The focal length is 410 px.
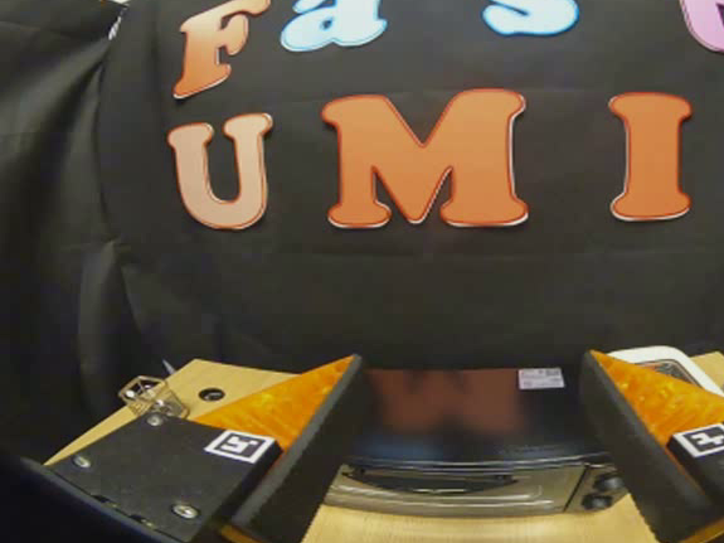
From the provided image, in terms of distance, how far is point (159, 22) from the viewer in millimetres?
861

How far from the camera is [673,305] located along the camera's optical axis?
69.8 cm

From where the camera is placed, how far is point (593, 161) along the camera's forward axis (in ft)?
2.165

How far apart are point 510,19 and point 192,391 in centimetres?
117.2

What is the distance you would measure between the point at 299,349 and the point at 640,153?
91.9 centimetres

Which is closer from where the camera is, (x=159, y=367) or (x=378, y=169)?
(x=378, y=169)

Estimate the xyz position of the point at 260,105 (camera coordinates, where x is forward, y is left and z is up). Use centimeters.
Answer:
(83.5, 24.8, 40.6)

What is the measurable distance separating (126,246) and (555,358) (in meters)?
1.189

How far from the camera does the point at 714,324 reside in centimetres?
68.1

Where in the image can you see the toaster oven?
[477,454]

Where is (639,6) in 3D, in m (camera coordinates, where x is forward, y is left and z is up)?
(0.514, -0.517, 0.605)

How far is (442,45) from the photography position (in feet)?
2.212

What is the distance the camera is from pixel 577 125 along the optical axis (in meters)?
0.646

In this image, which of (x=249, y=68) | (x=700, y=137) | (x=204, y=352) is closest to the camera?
(x=700, y=137)

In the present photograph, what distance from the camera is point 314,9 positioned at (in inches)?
28.77

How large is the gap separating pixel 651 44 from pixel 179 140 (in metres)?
1.115

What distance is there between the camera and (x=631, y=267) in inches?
27.67
